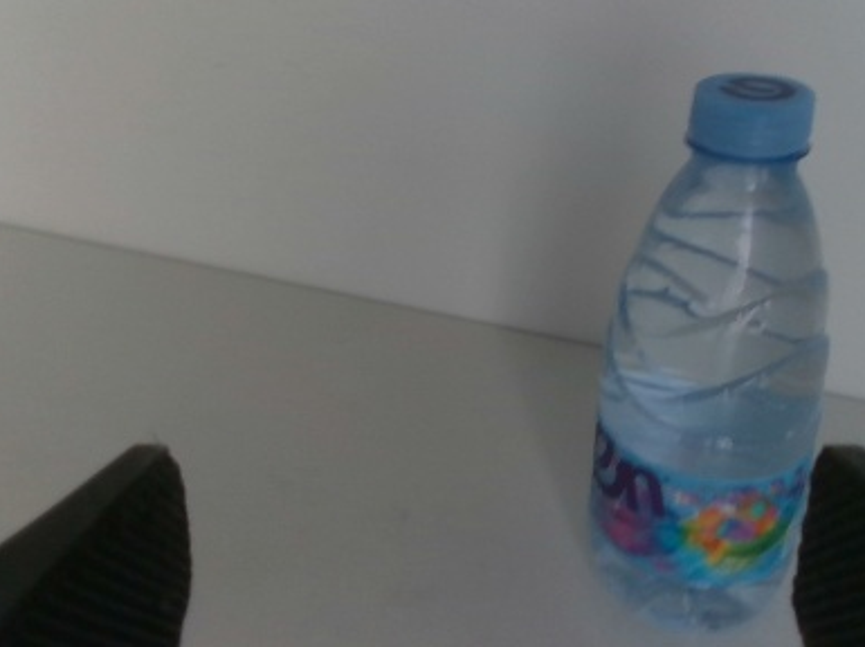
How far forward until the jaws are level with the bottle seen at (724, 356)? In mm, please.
around 158 millimeters
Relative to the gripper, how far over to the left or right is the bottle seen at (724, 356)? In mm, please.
right: 72 millimeters
